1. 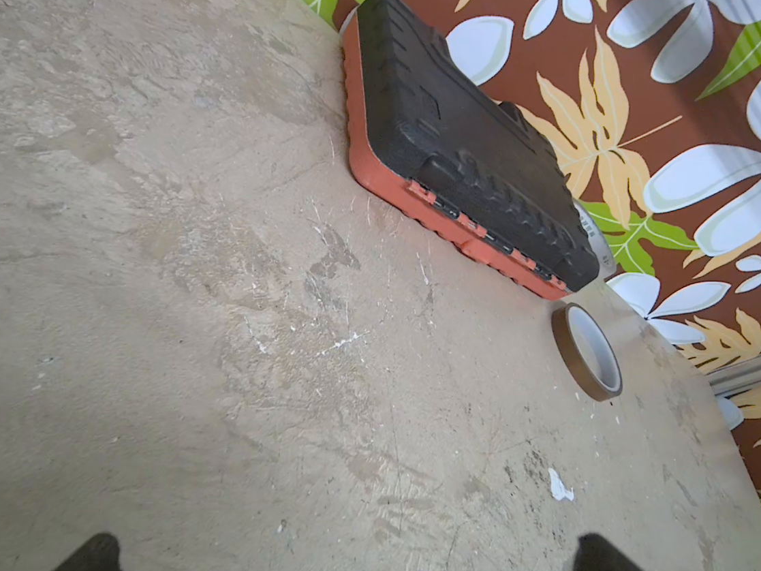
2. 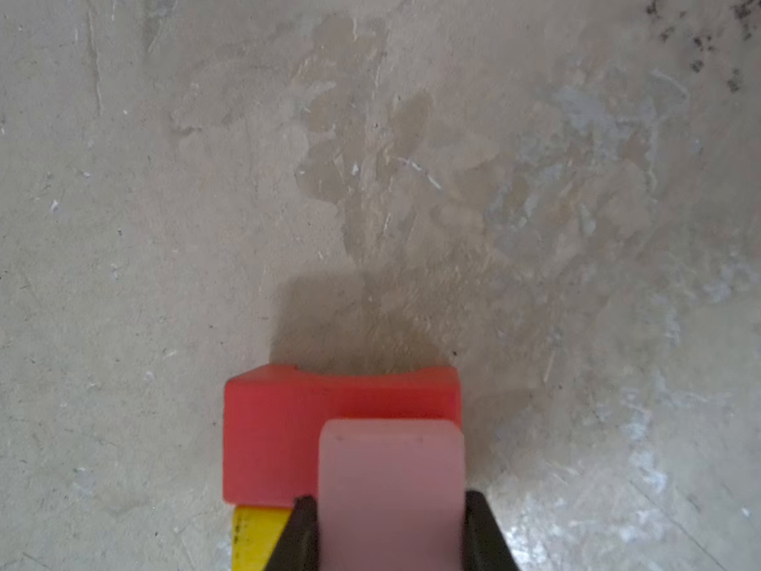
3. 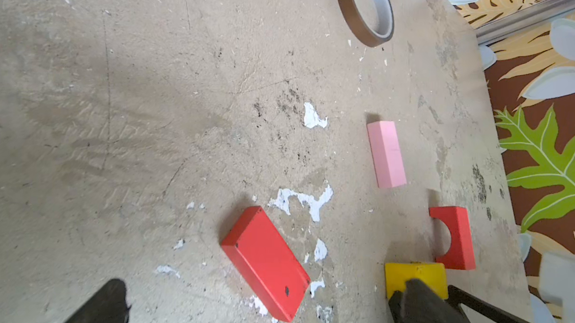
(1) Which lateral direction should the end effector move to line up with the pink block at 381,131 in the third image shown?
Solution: Right.
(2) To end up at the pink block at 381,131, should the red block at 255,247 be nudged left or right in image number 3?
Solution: Right.
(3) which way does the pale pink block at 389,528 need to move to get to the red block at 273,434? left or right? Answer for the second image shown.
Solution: Left.
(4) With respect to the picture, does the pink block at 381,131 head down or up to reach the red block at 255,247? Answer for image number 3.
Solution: Down.
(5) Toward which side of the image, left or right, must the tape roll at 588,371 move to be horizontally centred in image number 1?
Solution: Left.
